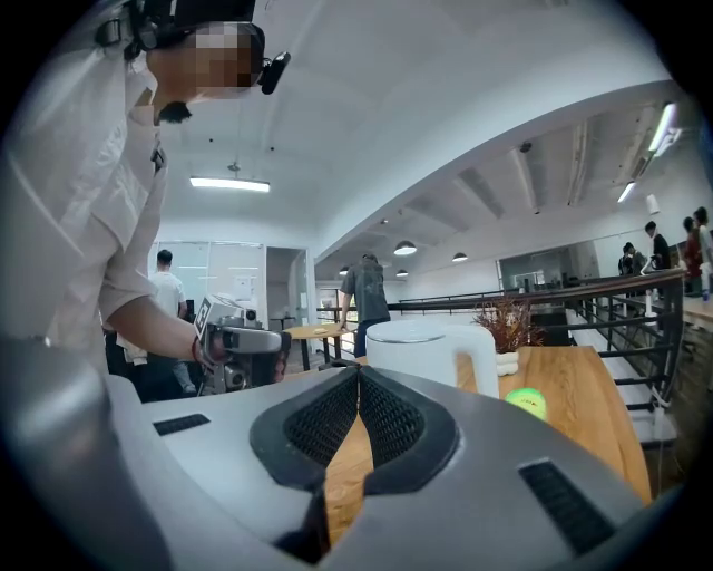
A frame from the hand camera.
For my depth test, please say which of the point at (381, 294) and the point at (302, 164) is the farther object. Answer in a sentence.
Of the two, the point at (381, 294) and the point at (302, 164), the farther is the point at (302, 164).
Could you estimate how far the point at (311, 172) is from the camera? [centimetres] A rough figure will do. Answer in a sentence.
The camera's distance to the point at (311, 172) comes out to 305 cm.
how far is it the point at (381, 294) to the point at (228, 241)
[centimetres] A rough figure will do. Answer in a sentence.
Taking depth into account, the point at (381, 294) and the point at (228, 241) are 319 cm apart.
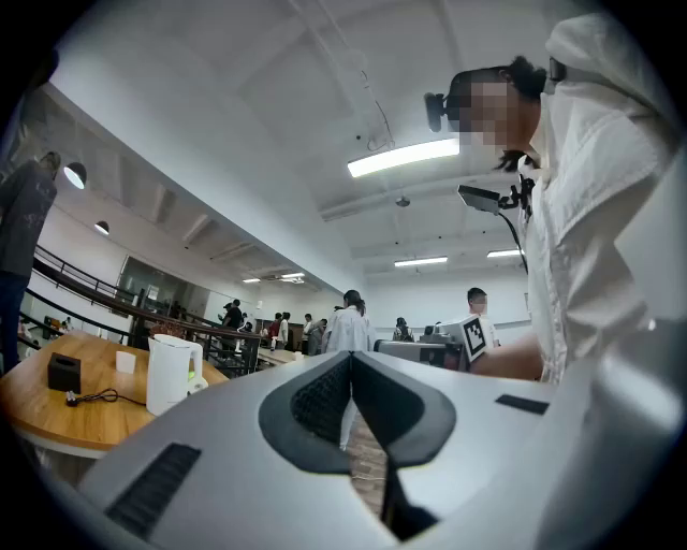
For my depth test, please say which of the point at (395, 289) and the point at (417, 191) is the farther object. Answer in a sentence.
Of the two, the point at (395, 289) and the point at (417, 191), the farther is the point at (395, 289).
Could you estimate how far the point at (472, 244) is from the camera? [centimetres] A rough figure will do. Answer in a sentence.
The camera's distance to the point at (472, 244) comes out to 338 cm.
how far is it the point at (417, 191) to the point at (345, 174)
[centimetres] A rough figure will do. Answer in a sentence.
Taking depth into account, the point at (417, 191) and the point at (345, 174) are 134 cm apart.
